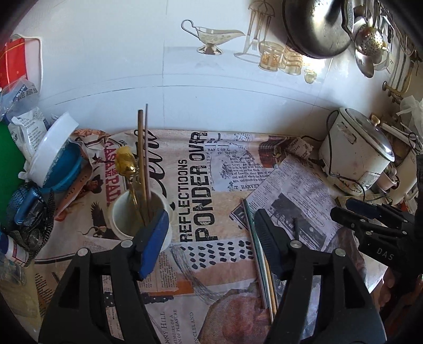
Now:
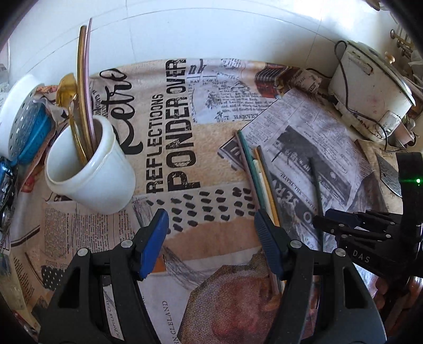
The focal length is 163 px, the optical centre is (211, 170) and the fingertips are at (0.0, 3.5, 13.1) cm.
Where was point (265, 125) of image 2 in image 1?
[263, 193]
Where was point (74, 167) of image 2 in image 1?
[129, 220]
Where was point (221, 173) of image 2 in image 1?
[231, 230]
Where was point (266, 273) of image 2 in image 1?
[258, 295]
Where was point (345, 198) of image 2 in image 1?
[320, 245]
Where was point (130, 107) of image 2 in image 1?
[160, 168]
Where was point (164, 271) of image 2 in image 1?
[192, 293]
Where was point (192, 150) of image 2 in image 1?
[212, 213]
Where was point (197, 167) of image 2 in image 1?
[215, 226]
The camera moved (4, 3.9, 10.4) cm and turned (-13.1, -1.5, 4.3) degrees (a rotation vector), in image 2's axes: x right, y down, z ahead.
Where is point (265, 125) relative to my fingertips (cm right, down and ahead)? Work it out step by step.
Match in image 1: (263, 193)
Lens distortion: too large to triangulate
Depth ≈ 26.6 cm
Right of the camera ≈ 9.4 cm
Down from the camera ≈ -7.9 cm
From the fingertips = (right, down, depth) − fingertips = (9.4, -7.9, 26.6) − (0.0, 3.5, 13.1) = (9.4, -11.4, 13.5) cm
Between the fingers? no
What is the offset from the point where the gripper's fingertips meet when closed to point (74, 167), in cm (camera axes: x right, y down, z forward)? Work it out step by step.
Match in image 1: (129, 220)
Lens distortion: too large to triangulate
Depth ≈ 13.8 cm
Right of the camera ≈ -16.0 cm
Down from the camera ≈ -0.3 cm
From the fingertips = (right, down, depth) − fingertips = (-16.0, -0.3, 13.8) − (0.0, 3.5, 13.1) = (-16.0, -3.8, 0.7) cm
Between the fingers? no
